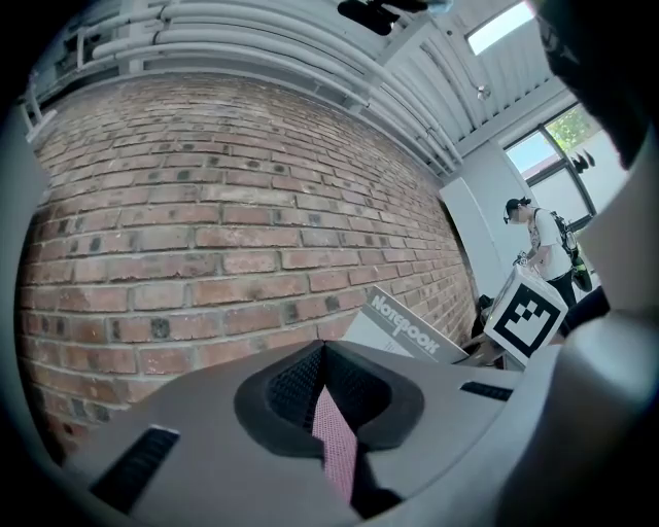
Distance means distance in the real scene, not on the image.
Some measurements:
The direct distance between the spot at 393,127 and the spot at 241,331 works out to 72 inches.
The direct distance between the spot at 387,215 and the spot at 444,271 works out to 22 inches.
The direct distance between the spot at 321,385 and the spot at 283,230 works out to 13 inches.
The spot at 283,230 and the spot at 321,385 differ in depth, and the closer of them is the spot at 321,385.
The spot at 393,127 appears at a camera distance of 44 inches.
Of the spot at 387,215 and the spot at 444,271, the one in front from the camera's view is the spot at 387,215.
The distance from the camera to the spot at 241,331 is 10 inches.
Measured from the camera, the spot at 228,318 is 10 inches away.
